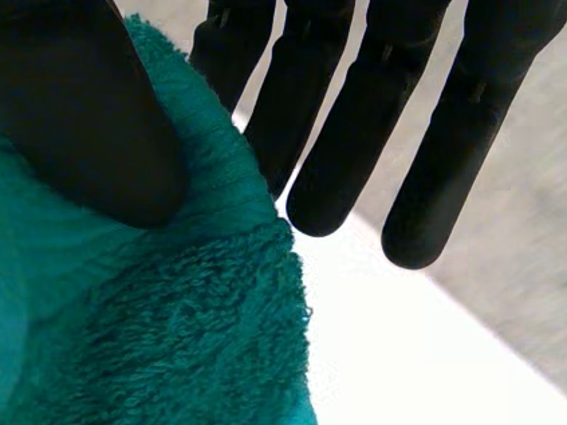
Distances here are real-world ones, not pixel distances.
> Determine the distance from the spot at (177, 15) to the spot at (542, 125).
19.0 in
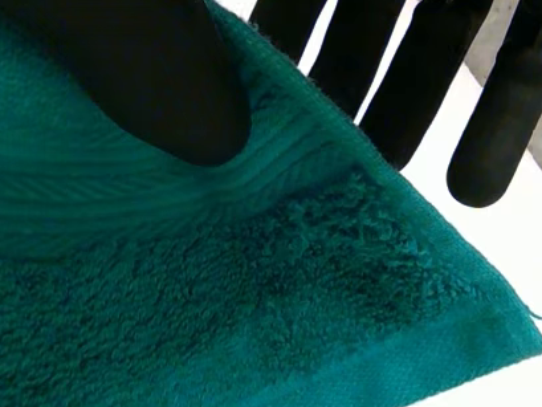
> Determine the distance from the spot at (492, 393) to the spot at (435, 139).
7.3 in
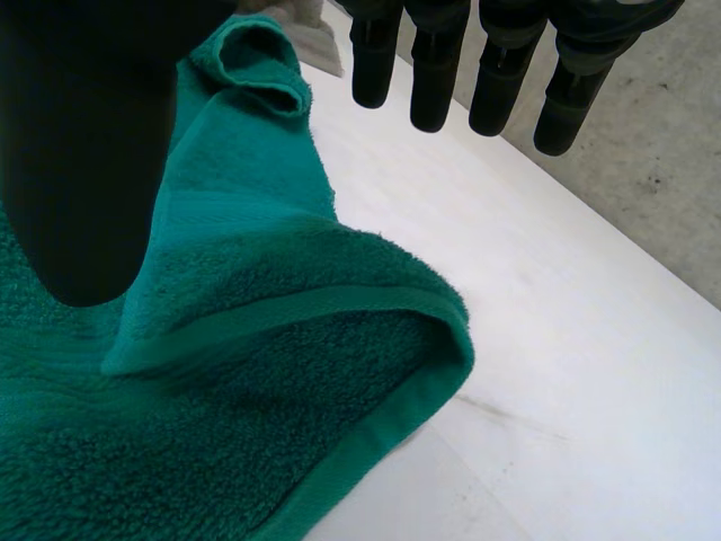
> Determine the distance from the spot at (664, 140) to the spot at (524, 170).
7.0 in
